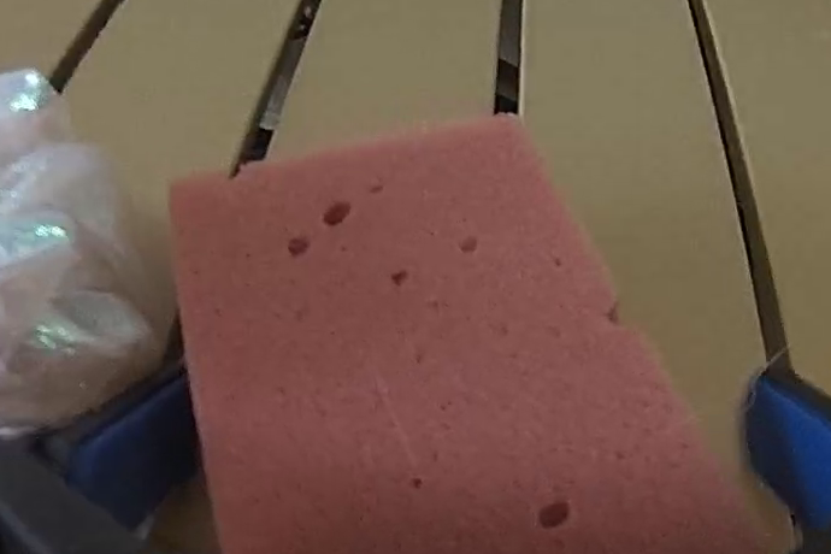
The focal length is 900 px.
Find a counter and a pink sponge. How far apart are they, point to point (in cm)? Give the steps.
Counter: pixel (779, 45), depth ≈ 26.9 cm
Pink sponge: pixel (442, 358), depth ≈ 12.1 cm
Gap across the image ≈ 11.8 cm
Depth gap = 26.9 - 12.1 = 14.8 cm
Distance = sqrt(gap across the image^2 + depth gap^2) = sqrt(11.8^2 + 14.8^2) = 18.9 cm
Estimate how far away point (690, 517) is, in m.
0.105
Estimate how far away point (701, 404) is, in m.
0.167
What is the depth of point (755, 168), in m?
0.222
